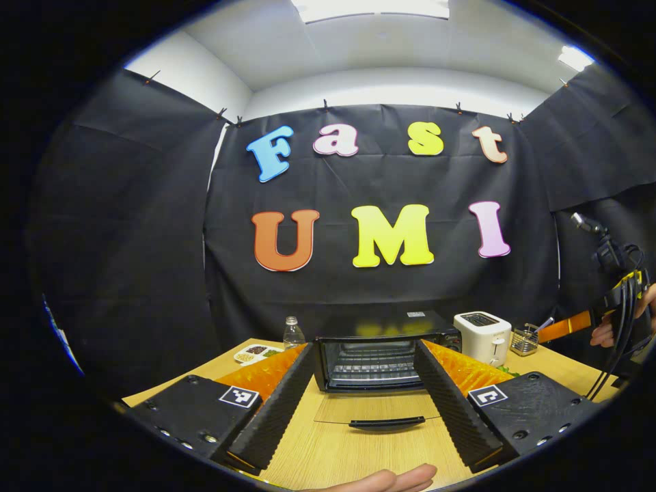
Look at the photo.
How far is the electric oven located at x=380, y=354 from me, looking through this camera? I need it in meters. 0.563m
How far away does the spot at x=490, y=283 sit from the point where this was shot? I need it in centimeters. 73.9cm
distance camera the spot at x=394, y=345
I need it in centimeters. 61.8cm
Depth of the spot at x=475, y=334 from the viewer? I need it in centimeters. 41.3cm
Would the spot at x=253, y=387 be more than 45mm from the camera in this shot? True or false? true
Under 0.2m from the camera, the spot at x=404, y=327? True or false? false
